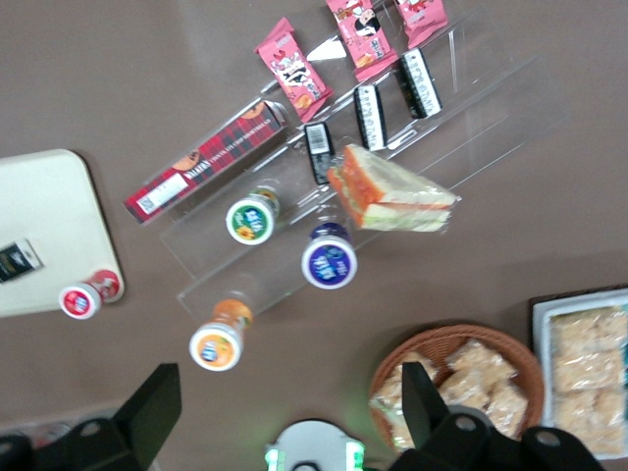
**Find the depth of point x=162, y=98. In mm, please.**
Point x=162, y=98 sits about 574 millimetres away.

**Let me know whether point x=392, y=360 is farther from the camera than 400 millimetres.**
Yes.

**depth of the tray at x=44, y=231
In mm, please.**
About 641 millimetres from the camera.

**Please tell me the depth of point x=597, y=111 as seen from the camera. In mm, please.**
Approximately 547 millimetres.

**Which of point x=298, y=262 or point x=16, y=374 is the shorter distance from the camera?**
Point x=298, y=262, I think.

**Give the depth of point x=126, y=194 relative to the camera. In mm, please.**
619 millimetres.

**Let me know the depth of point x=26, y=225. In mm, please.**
I'd estimate 639 millimetres.

